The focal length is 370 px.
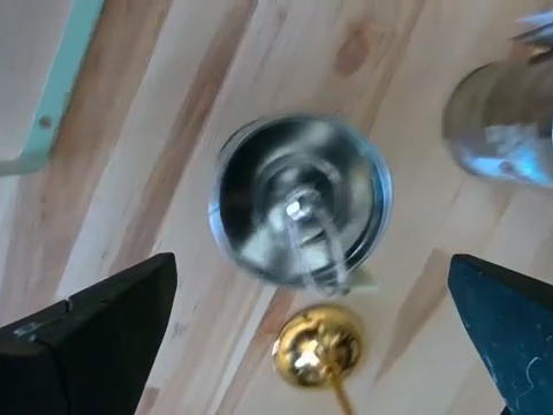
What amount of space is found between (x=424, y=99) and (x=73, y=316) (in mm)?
243

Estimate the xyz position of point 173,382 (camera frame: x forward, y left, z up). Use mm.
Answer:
(264, 73, -124)

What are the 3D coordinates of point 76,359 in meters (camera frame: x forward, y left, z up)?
(0.064, 0.034, -0.026)

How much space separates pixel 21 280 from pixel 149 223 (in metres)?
0.088

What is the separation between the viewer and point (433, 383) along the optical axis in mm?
299

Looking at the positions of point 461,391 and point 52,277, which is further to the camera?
point 461,391

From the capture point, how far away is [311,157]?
0.508 ft

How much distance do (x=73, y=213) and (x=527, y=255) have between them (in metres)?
0.326

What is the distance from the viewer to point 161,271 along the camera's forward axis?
0.097 m

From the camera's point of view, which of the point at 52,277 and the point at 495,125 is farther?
the point at 52,277

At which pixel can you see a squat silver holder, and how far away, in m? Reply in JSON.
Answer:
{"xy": [298, 213], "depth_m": 0.159}

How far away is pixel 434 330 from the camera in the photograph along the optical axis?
288 millimetres

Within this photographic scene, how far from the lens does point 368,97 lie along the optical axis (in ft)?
0.793

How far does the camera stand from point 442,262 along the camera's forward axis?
0.275 m

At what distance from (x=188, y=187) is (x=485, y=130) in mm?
182

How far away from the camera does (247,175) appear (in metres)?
0.153

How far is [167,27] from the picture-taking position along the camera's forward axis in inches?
8.50

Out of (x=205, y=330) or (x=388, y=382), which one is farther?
(x=388, y=382)
